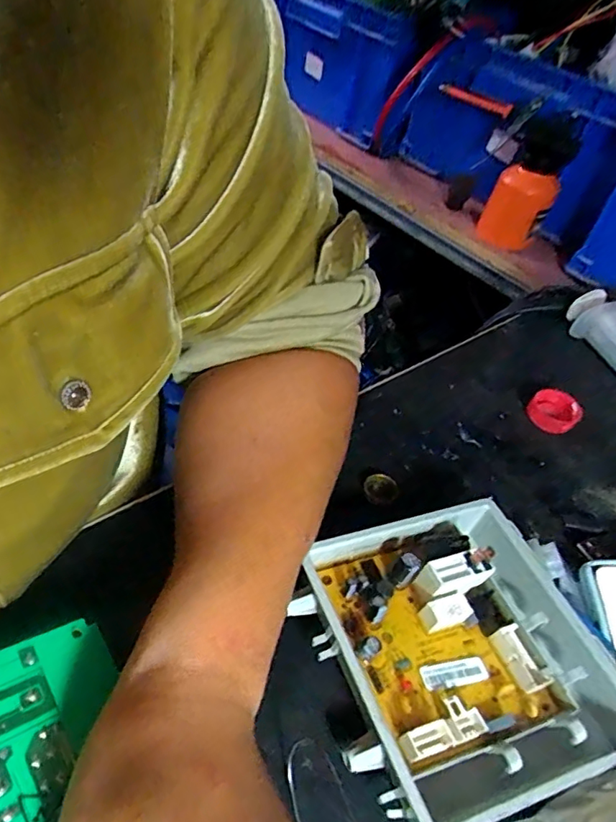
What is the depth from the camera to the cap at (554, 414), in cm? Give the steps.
Opposite edges: (525, 411), (583, 411)
Physical size across the line of sight ≈ 3.9 cm
Apparent size = 583 - 525 = 58 px
Focal length ≈ 530 px
Depth = focal length × physical size / apparent size = 530 × 3.9 / 58 = 35.6 cm
